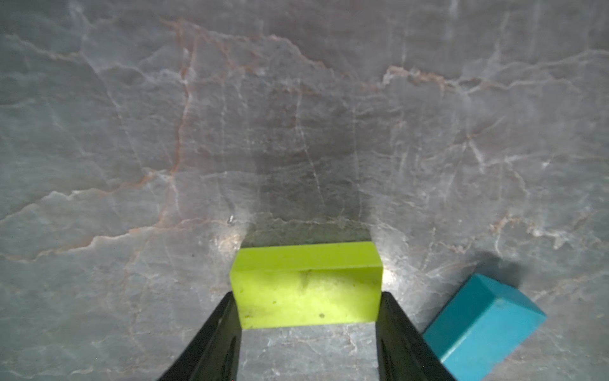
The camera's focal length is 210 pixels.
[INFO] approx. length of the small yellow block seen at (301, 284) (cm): 6.0
